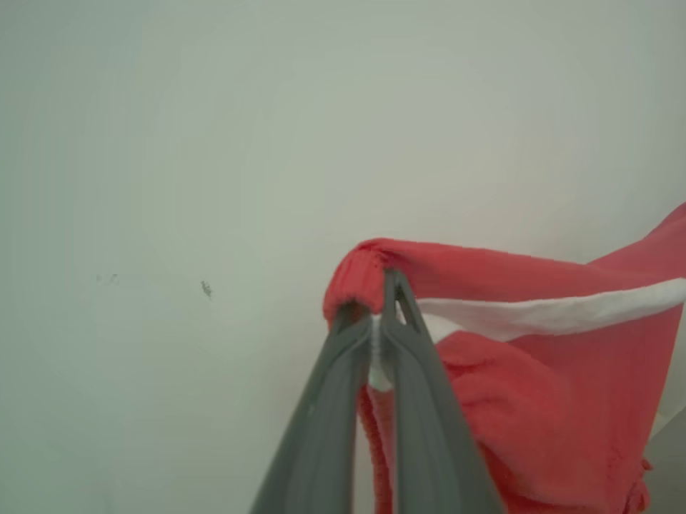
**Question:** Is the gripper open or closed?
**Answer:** Closed

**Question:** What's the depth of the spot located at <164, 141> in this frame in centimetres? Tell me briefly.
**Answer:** 18.3 cm, roughly.

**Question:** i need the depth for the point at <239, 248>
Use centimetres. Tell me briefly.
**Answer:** Roughly 20.8 cm from the viewpoint.

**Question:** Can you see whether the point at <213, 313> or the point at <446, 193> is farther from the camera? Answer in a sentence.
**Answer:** The point at <446, 193> is farther.

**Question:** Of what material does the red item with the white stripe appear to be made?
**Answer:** Soft fabric

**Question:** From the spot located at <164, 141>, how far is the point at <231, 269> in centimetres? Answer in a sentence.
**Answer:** I'd say 7.5 cm.

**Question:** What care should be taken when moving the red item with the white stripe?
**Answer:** Move it gently to avoid snagging.

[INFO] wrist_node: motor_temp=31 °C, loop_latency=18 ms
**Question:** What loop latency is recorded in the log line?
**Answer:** 18 ms

